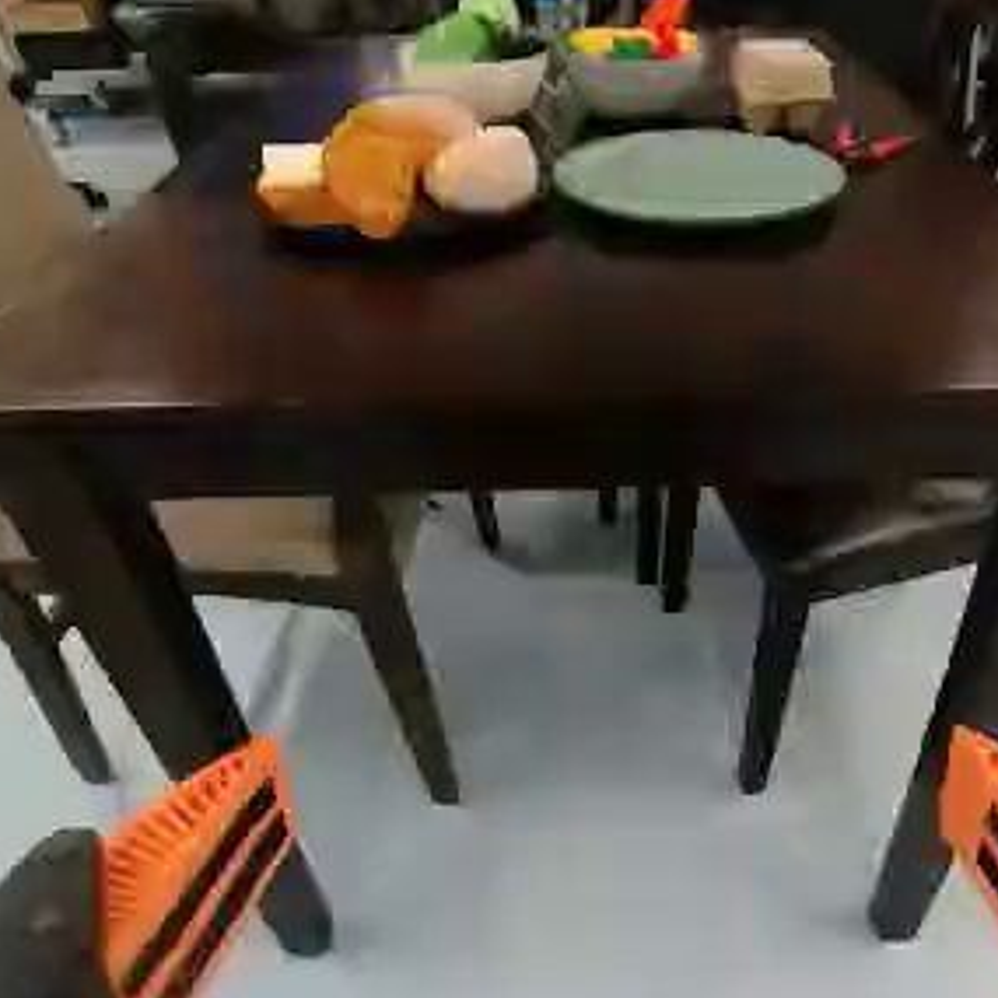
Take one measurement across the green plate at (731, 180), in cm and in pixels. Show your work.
Real size ≈ 26.0 cm
Edges: (551, 180), (845, 180)
Apparent size = 845 − 551 = 294 px
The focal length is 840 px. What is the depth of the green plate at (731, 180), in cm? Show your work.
Depth = focal length × real size / apparent size = 840 × 26.0 / 294 = 74.3 cm
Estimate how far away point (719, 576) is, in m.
1.463
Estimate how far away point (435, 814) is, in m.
1.124
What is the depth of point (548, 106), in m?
0.980
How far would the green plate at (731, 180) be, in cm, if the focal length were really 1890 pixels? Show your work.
Depth = focal length × real size / apparent size = 1890 × 26.0 / 294 = 167.1 cm
